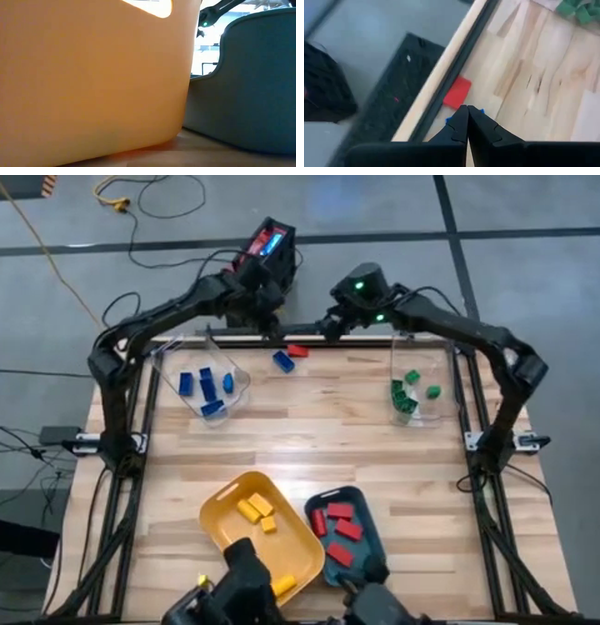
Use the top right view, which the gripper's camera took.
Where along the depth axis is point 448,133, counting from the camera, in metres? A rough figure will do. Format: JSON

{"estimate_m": 0.06}

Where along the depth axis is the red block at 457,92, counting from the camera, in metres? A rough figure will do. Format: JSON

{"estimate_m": 0.26}

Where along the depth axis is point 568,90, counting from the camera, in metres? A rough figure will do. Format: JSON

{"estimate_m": 0.28}

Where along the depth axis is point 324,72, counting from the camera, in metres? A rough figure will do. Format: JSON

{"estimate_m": 0.95}

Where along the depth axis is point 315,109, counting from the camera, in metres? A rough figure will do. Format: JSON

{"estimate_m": 0.75}

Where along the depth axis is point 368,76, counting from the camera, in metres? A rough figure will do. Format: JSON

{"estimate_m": 1.16}

